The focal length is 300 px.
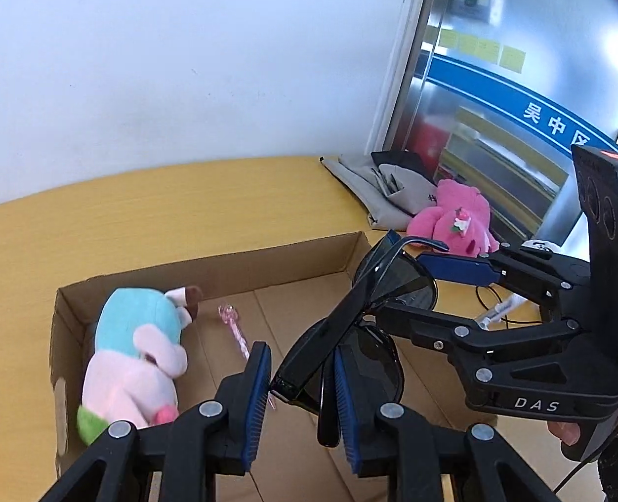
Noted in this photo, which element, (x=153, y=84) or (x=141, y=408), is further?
(x=153, y=84)

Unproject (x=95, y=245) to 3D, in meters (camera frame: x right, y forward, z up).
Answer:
(-0.380, 0.452, 0.016)

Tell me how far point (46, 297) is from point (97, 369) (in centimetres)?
25.9

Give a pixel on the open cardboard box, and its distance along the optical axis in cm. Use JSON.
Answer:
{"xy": [210, 265], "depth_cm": 36.5}

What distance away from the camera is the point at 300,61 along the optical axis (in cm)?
66.3

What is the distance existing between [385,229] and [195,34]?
606 millimetres

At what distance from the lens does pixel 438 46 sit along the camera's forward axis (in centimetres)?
75.1

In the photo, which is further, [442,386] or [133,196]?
[133,196]

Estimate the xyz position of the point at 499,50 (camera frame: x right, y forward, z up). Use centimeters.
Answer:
(53.0, 59.2, 56.8)

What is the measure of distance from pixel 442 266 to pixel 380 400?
0.13 m

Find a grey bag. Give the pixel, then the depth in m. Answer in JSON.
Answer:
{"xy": [378, 185], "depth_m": 0.735}

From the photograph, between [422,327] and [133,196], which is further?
[133,196]

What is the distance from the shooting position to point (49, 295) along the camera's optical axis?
35.0 cm

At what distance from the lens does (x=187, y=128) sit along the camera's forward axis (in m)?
0.66

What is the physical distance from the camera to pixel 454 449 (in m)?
0.06

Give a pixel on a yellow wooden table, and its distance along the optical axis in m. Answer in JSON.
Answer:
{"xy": [151, 215], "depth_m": 0.540}

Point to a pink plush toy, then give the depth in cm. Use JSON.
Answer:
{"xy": [452, 220], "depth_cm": 54.7}

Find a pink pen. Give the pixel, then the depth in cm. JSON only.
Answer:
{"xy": [234, 323], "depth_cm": 38.0}

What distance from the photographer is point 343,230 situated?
2.003ft

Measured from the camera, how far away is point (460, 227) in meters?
0.52

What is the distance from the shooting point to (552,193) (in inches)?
23.59

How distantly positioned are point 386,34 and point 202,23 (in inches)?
19.94
